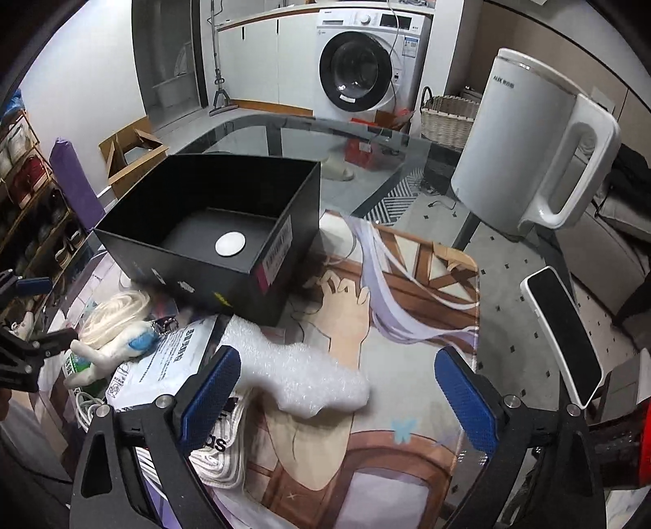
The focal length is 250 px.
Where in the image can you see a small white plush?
(110, 353)

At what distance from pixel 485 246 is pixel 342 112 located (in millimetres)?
1044

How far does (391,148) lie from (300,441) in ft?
1.518

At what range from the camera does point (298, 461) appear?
0.420 feet

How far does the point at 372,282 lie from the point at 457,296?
7.9 centimetres

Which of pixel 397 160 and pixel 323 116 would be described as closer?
pixel 397 160

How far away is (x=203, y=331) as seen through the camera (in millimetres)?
148

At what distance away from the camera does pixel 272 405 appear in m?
0.149

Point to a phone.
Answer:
(561, 334)

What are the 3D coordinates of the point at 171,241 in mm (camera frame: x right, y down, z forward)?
(-177, -43, 221)

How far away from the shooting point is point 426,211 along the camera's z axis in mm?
918

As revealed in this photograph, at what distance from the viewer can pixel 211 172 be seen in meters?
0.204

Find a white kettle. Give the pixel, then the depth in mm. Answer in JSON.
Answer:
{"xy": [525, 155], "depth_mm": 189}

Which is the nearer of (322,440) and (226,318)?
(322,440)

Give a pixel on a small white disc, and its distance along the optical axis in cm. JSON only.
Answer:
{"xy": [230, 243], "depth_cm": 21.7}

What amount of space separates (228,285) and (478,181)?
301 mm

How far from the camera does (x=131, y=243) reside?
4.98 inches

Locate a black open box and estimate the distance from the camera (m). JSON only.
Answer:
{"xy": [211, 228], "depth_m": 0.231}

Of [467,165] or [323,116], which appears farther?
[323,116]

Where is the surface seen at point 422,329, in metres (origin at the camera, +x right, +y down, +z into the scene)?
(0.066, 0.037, 0.187)

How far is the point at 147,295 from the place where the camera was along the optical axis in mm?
172

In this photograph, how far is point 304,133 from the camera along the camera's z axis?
458 millimetres
